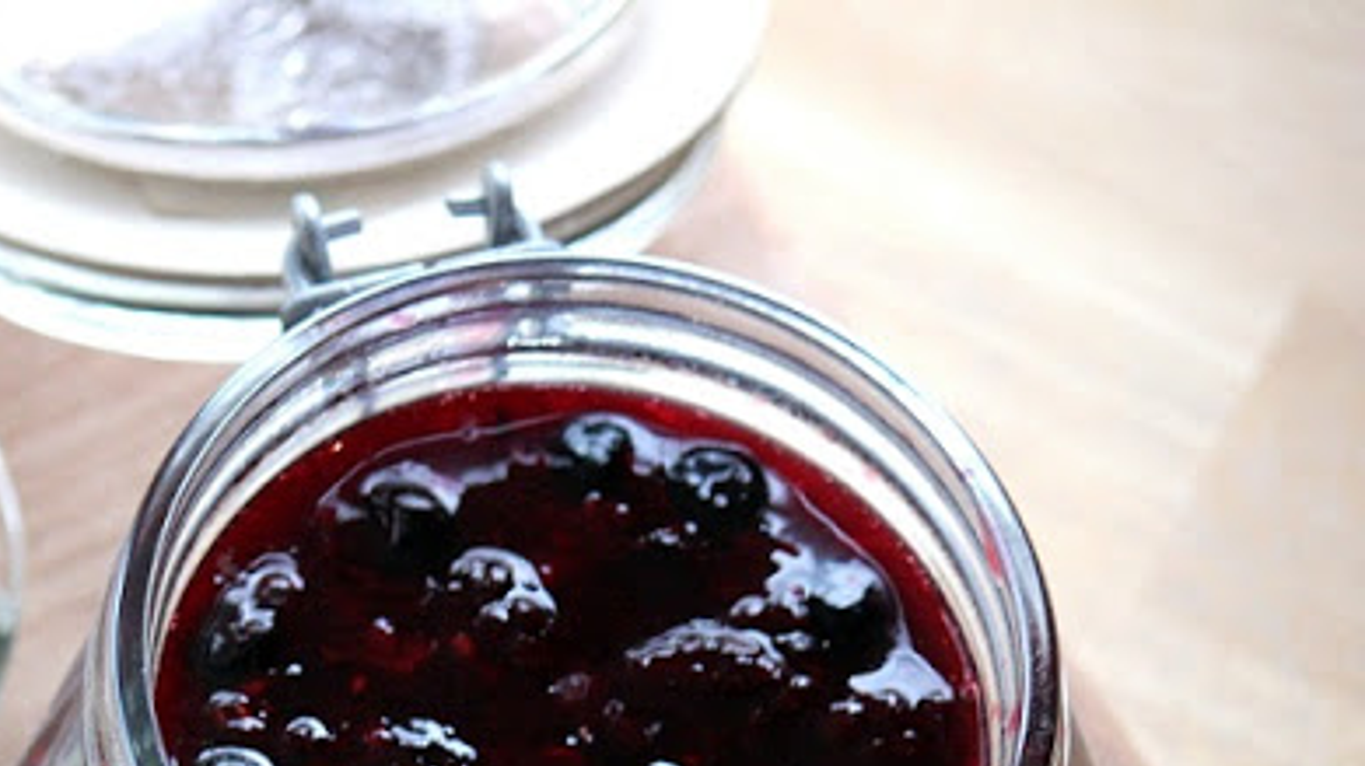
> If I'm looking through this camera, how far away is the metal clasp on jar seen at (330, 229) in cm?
52.7
